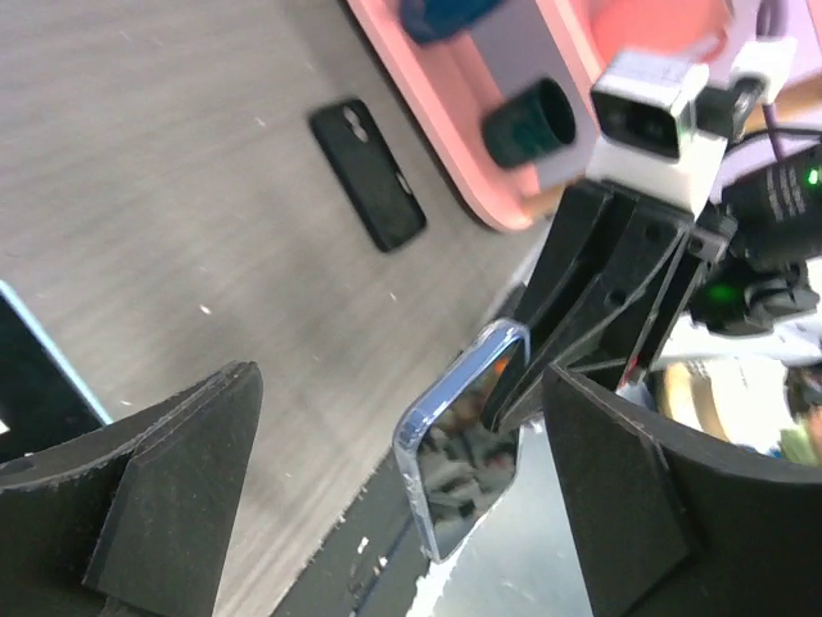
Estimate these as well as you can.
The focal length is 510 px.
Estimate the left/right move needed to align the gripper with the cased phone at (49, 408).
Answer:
left: 7.6 inches
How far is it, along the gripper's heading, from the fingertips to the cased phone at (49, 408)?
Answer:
approximately 2.1 inches
